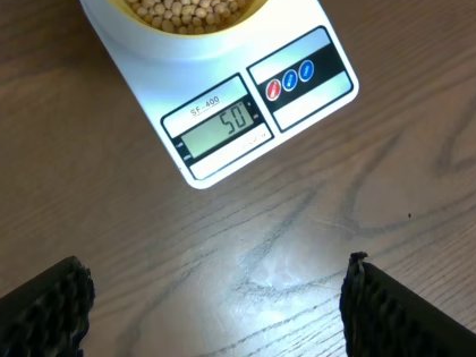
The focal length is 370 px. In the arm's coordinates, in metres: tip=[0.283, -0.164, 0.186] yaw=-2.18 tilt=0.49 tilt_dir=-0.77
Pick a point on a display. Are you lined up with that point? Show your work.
Display: pixel (231, 120)
Going straight down, the gripper lands at: (197, 203)
Gap right in the image ≈ 0.024 m
Gap up in the image ≈ 0.063 m
Image right, in the arm's axes = (cos(yaw), sin(yaw)) = (cos(-2.18), sin(-2.18)) = (-0.572, -0.820)
Image up, in the arm's axes = (-sin(yaw), cos(yaw)) = (0.820, -0.572)
Move = gap right × image right + gap up × image up = 0.024 × (-0.572, -0.820) + 0.063 × (0.820, -0.572) = (0.038, -0.056) m
Target = tip + move = (0.283, -0.164) + (0.038, -0.056) = (0.321, -0.220) m
Length of the move = √(0.038² + (-0.056)²) = 0.068 m
Lined up (within 0.02 m)? 0.068 ≥ 0.02, so no
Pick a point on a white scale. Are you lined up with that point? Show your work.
White scale: pixel (234, 90)
Going straight down, the gripper lands at: (197, 203)
Gap right in the image ≈ 0.025 m
Gap up in the image ≈ 0.085 m
Image right, in the arm's axes = (cos(yaw), sin(yaw)) = (cos(-2.18), sin(-2.18)) = (-0.572, -0.820)
Image up, in the arm's axes = (-sin(yaw), cos(yaw)) = (0.820, -0.572)
Move = gap right × image right + gap up × image up = 0.025 × (-0.572, -0.820) + 0.085 × (0.820, -0.572) = (0.055, -0.069) m
Target = tip + move = (0.283, -0.164) + (0.055, -0.069) = (0.338, -0.233) m
Length of the move = √(0.055² + (-0.069)²) = 0.088 m
Lined up (within 0.02 m)? 0.088 ≥ 0.02, so no
